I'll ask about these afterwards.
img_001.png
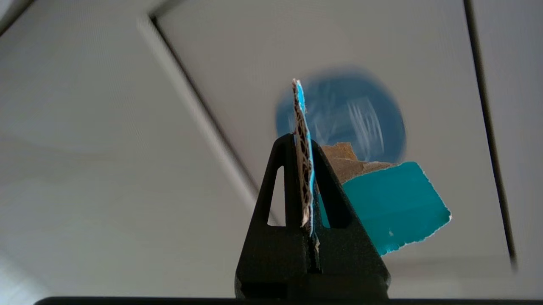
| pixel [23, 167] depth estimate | 13.2in |
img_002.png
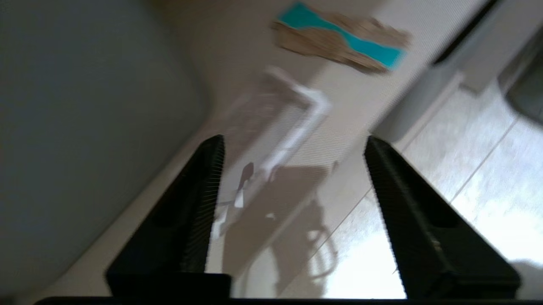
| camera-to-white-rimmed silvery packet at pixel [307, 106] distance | 11.1in |
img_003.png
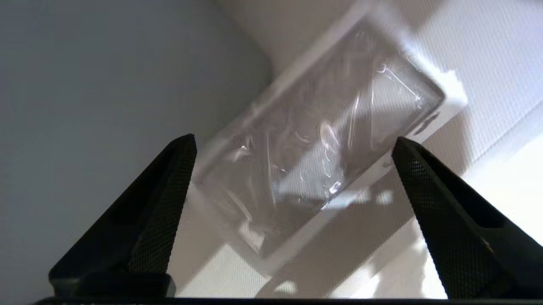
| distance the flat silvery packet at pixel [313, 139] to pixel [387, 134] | 2.0in |
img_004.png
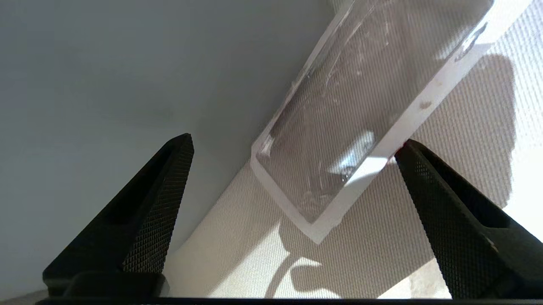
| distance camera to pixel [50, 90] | 4.3in |
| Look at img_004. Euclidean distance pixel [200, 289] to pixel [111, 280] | 8.8in |
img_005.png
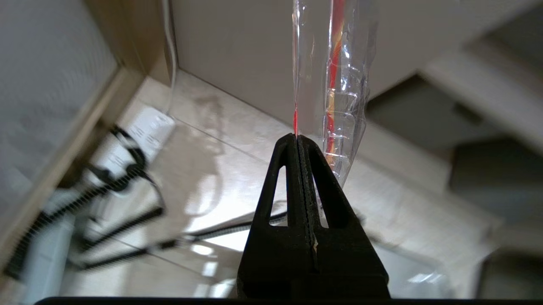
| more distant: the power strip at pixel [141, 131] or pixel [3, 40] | the power strip at pixel [141, 131] |
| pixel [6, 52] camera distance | 13.8in |
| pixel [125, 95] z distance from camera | 28.1in |
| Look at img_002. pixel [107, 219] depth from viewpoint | 9.8in |
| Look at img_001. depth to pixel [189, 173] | 10.6in |
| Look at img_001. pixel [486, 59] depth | 6.1in |
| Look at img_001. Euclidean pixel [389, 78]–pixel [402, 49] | 0.8in |
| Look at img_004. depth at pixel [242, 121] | 7.8in |
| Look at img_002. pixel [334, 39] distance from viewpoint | 11.9in |
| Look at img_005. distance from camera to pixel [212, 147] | 30.4in |
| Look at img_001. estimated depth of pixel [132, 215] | 13.2in |
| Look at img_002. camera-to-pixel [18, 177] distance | 6.5in |
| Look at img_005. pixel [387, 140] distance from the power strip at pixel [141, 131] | 28.5in |
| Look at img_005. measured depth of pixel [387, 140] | 34.1in |
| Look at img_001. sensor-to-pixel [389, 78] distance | 7.0in |
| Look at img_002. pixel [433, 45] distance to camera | 11.0in |
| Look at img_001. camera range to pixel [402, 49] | 6.5in |
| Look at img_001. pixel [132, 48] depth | 8.2in |
